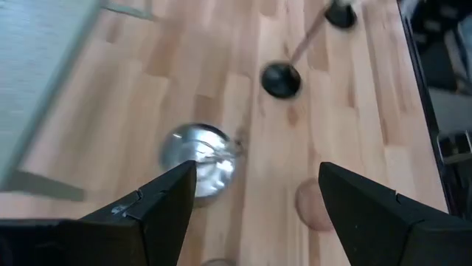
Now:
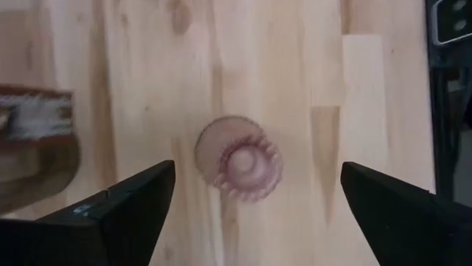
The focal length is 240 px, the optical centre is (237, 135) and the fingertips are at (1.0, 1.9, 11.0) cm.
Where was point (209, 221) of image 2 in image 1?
[300, 251]
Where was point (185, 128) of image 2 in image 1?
[290, 181]
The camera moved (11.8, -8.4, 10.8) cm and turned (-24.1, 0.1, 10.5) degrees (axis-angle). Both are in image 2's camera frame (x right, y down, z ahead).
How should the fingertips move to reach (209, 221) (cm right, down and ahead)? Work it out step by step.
Match in image 1: (300, 251)
Lens distortion: small
With the camera's turn undone = (300, 251) rotated by (24.1, -0.1, -10.5) degrees = (303, 131)
Parallax in x = 303 - 209 = 94 px
Pixels from centre = 303 - 237 = 66 px
Depth = (focal length * move right - pixels from centre * move ahead) / parallax = (240 * 11.8 - 66 * 10.8) / 94 = (2832 - 712.8) / 94 = 2119.2 / 94 = 22.5 cm
Right of the camera = (x - centre x) * depth / focal length = (209 - 237) * 22.5 / 240 = -2.6 cm
Down from the camera = (y - centre y) * depth / focal length = (221 - 135) * 22.5 / 240 = 8.1 cm
From the fingertips = (right, down, depth) - fingertips = (-2.6, 8.1, 22.5) - (1.0, 1.9, 11.0) = (-3.6, 6.2, 11.5) cm
Is that point where the fingertips would close? no
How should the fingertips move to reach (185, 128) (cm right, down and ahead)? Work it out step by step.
Match in image 1: (290, 181)
Lens distortion: small
With the camera's turn undone = (290, 181) rotated by (24.1, -0.1, -10.5) degrees = (289, 68)
Parallax in x = 289 - 185 = 104 px
Pixels from centre = 289 - 237 = 52 px
Depth = (focal length * move right - pixels from centre * move ahead) / parallax = (240 * 11.8 - 52 * 10.8) / 104 = (2832 - 561.6) / 104 = 2270.4 / 104 = 21.8 cm
Right of the camera = (x - centre x) * depth / focal length = (185 - 237) * 21.8 / 240 = -4.7 cm
Down from the camera = (y - centre y) * depth / focal length = (128 - 135) * 21.8 / 240 = -0.6 cm
From the fingertips = (right, down, depth) - fingertips = (-4.7, -0.6, 21.8) - (1.0, 1.9, 11.0) = (-5.7, -2.5, 10.8) cm
Is that point where the fingertips would close? no
